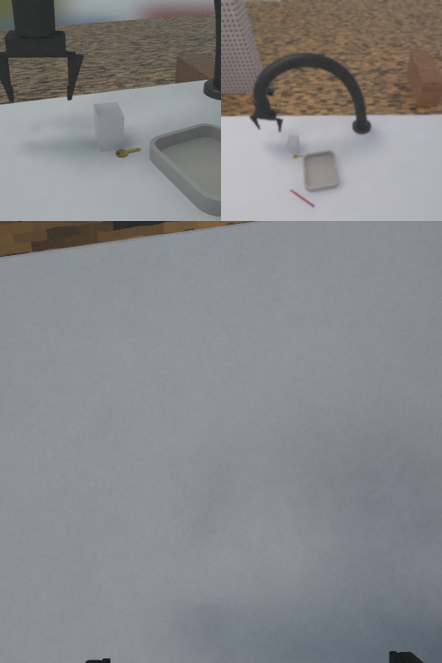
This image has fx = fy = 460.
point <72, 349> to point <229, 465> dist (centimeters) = 9.3
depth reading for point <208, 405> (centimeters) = 22.3
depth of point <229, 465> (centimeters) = 22.2
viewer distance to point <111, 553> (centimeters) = 22.9
